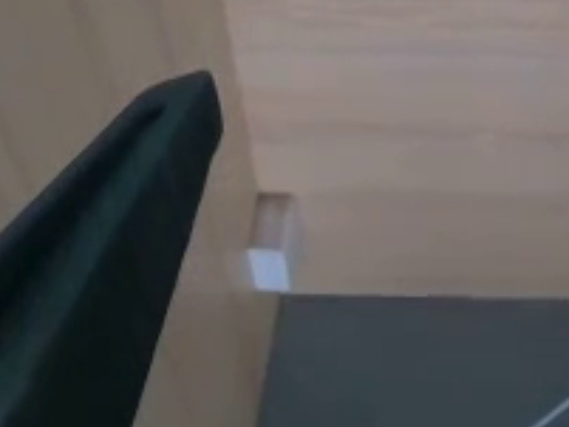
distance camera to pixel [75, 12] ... 552 mm
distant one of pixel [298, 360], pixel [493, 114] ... Pixel [298, 360]
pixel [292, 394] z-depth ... 1149 mm
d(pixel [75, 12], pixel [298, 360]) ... 694 mm
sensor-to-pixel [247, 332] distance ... 1071 mm
